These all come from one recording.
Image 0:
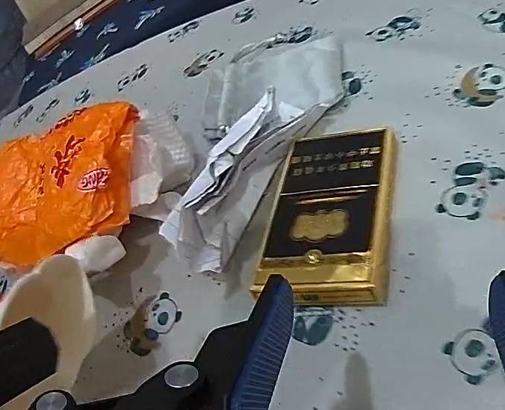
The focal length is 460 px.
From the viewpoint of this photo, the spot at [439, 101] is 9.2 inches away.
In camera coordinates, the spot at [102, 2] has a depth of 29.1 inches.
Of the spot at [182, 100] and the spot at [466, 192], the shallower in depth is the spot at [466, 192].
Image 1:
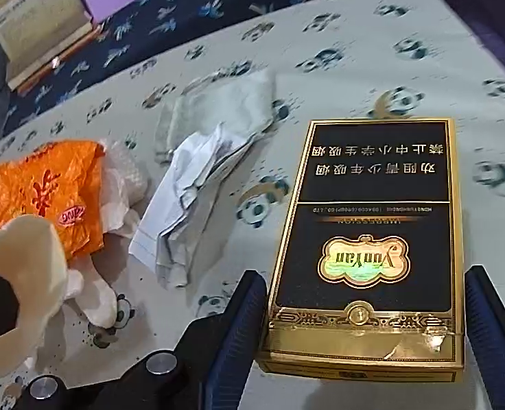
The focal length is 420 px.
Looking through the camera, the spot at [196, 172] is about 9.2 inches away.
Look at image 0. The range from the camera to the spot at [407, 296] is 6.8 inches.
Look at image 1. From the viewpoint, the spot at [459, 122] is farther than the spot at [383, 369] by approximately 4.9 inches.
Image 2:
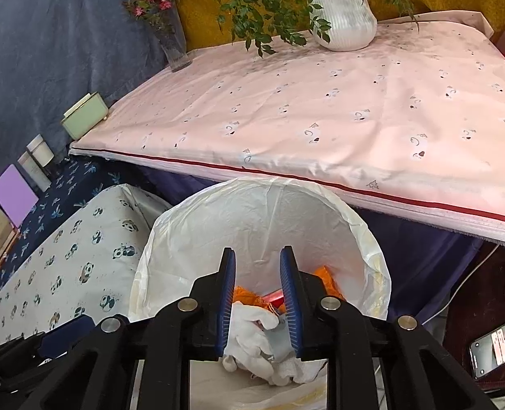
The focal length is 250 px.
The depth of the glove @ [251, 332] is 11.0 inches.
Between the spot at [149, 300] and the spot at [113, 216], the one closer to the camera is the spot at [149, 300].
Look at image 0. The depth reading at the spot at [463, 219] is 7.2 inches.
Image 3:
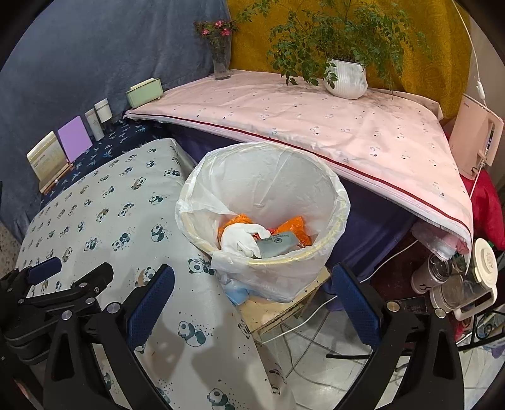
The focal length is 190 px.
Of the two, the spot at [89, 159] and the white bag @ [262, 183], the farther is the spot at [89, 159].
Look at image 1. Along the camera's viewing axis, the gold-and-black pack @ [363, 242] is 4.7 inches out.
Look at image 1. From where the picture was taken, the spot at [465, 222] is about 7.0 inches away.
